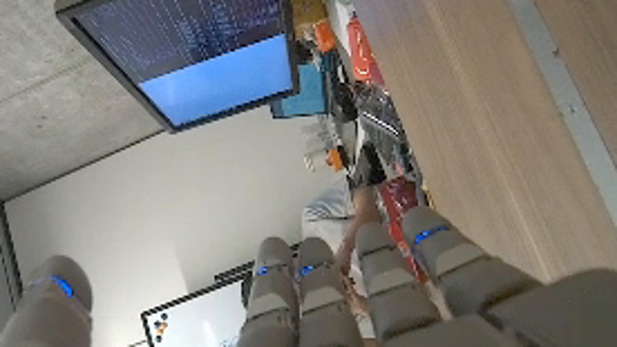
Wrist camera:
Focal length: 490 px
Need depth of the spot at (177, 54) from the camera. Report lengths in cm. Number only. 99.5
For this image, determine the depth of the spot at (148, 144). Report lengths in cm. Number only. 237.9
How far is the spot at (568, 220) from where the picture was taken in cm? Number only. 29.7
Depth reading at the spot at (575, 193) in cm? Number only. 28.4
Which one is more in the foreground, the spot at (179, 95) or the spot at (81, 148)? spot at (179, 95)
